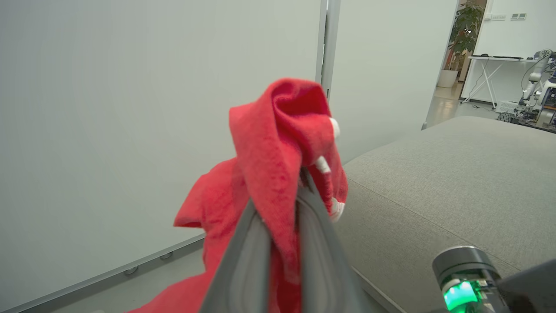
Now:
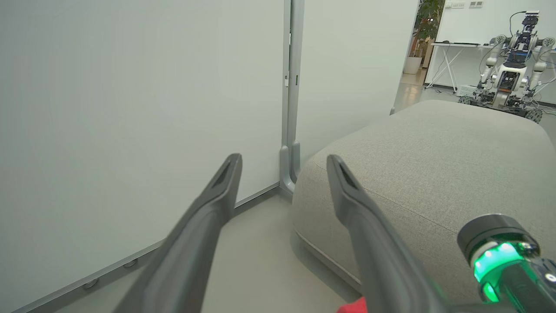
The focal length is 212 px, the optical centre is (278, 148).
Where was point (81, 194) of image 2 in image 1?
[133, 189]
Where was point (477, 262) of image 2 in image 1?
moved
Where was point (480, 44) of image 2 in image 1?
[523, 58]
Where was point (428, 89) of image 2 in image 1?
[464, 104]
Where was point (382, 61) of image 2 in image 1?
[414, 75]
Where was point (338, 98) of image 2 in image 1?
[367, 111]
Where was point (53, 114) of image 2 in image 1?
[119, 119]
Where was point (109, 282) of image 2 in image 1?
[147, 271]
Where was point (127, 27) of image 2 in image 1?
[184, 46]
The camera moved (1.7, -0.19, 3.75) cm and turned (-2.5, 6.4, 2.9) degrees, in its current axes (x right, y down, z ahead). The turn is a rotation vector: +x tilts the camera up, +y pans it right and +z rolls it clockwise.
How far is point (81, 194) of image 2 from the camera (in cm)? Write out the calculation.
In image 1: (133, 189)
Lens distortion: too large to triangulate
Estimated depth: about 43.3 cm
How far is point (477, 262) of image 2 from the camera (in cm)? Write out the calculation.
In image 1: it moved, so can't triangulate
Estimated depth: about 13.8 cm
